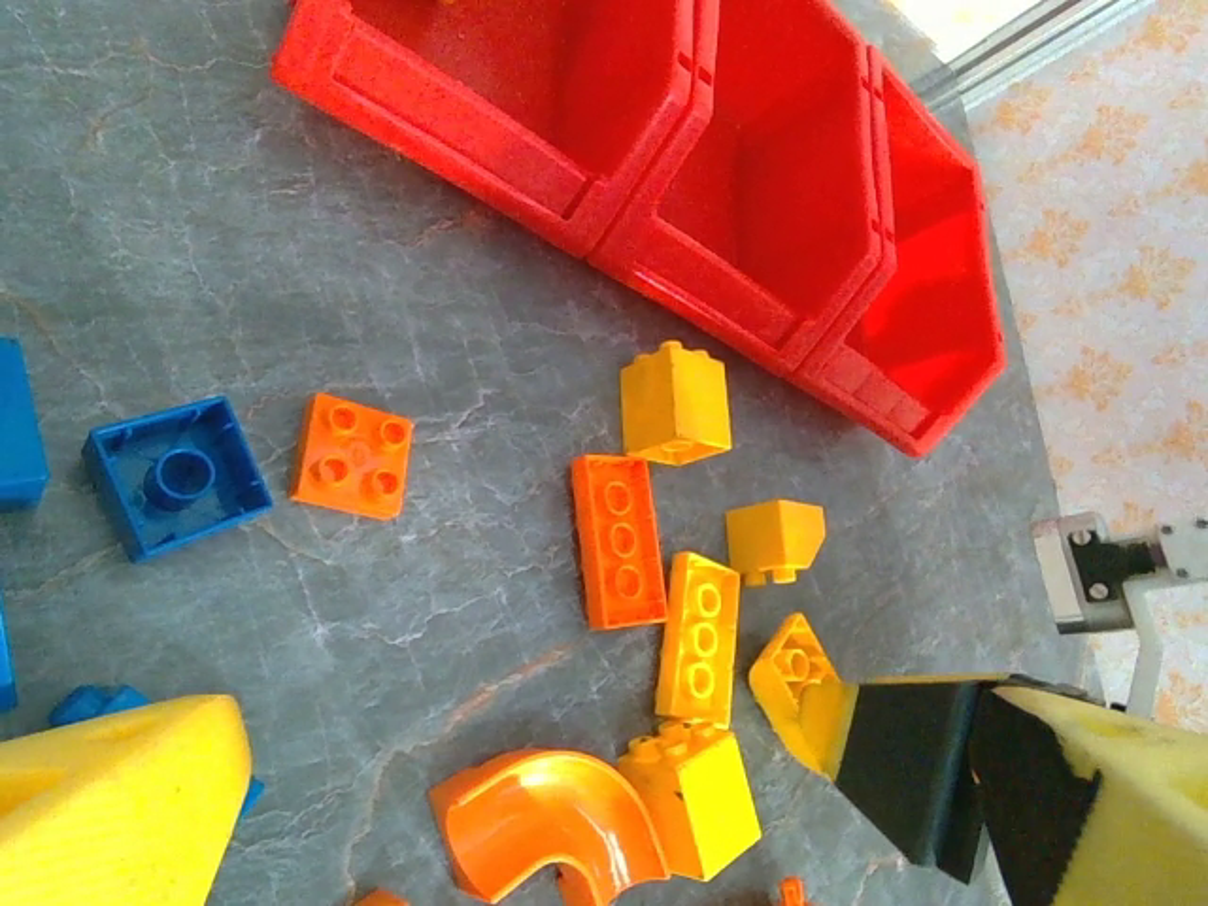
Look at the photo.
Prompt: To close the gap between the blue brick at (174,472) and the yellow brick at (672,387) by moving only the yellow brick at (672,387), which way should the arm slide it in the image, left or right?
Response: left

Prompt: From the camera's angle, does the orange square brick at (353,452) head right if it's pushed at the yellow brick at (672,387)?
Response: yes

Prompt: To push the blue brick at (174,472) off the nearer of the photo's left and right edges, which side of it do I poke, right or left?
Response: right

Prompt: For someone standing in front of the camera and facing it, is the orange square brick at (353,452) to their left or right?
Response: right

